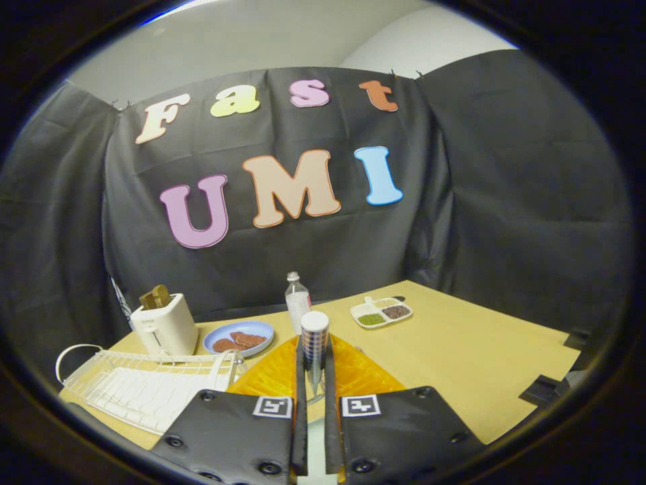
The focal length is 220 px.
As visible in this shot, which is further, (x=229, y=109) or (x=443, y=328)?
(x=229, y=109)

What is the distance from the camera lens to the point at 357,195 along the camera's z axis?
0.91m

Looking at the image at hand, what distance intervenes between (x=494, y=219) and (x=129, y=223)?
1.64 metres

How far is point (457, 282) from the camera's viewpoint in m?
0.99

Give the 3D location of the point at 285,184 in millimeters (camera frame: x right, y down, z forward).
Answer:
(-147, -264, 844)

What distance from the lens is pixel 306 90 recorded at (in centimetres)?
82.4

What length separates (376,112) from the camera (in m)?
0.90

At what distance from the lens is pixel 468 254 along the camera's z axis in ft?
3.04

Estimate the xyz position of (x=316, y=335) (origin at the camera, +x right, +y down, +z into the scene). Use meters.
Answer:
(-0.003, 0.048, 0.092)

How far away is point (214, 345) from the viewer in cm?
47.9

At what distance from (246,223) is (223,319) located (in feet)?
1.58

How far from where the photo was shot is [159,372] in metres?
0.32

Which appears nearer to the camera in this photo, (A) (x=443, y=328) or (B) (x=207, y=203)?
(A) (x=443, y=328)

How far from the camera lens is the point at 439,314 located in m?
0.54

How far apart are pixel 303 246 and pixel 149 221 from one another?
0.69 m

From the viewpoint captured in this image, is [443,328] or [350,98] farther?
[350,98]

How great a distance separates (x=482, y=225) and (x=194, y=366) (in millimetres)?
1219

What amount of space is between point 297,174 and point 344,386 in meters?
0.88

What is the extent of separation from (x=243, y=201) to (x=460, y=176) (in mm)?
1013

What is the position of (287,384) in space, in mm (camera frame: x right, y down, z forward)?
(-15, 70, 75)

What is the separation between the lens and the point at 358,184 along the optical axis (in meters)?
0.91
